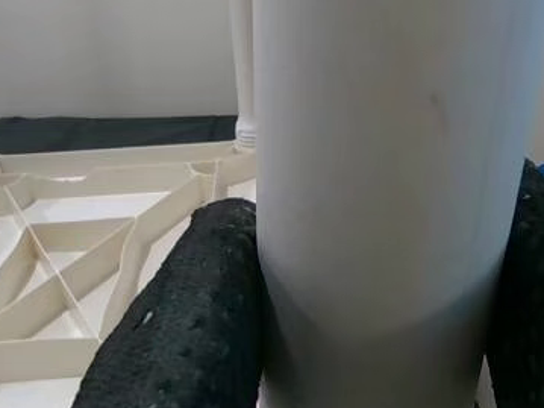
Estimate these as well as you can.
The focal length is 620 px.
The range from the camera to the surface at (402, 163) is 61 millimeters.
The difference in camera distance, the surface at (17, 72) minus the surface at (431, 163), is 813 millimeters.
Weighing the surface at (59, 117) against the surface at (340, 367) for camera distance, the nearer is the surface at (340, 367).
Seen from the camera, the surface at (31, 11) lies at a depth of 832 millimeters.
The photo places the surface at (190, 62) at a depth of 846 millimeters.
